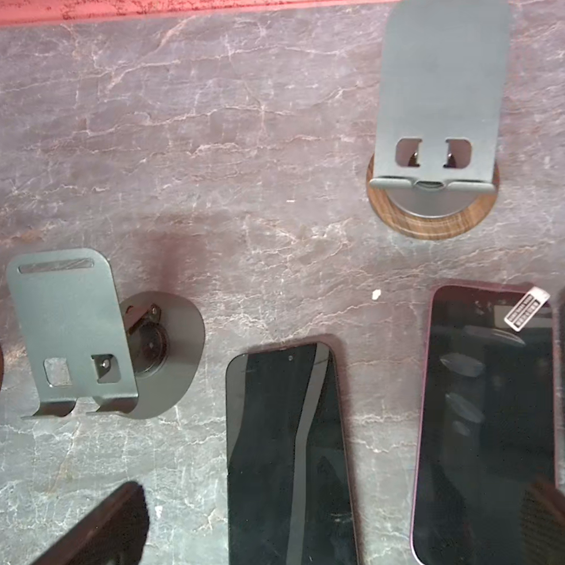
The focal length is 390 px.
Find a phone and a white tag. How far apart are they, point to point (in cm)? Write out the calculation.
Phone: pixel (290, 503), depth ≈ 21.5 cm
White tag: pixel (535, 298), depth ≈ 23.3 cm
Offset across the image ≈ 18.0 cm
Depth offset = 23.3 − 21.5 = 1.8 cm
Distance = √(offset across the image² + depth offset²) = √(18.0² + 1.8²) = 18.1 cm
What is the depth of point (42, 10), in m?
0.461
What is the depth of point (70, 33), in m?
0.426
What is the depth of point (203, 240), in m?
0.299
